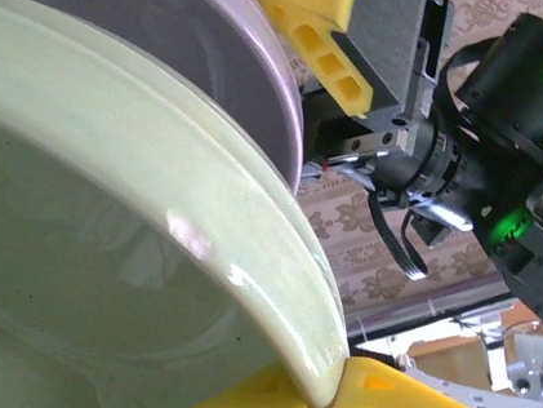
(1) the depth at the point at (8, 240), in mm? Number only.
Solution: 133
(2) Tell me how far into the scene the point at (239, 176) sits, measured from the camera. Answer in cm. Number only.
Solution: 7.5
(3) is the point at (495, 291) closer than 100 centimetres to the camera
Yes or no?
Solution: Yes.
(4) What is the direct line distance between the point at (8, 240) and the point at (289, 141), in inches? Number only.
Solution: 3.5
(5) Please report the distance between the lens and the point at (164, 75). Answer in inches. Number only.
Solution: 3.0
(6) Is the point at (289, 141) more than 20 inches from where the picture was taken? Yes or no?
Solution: No.
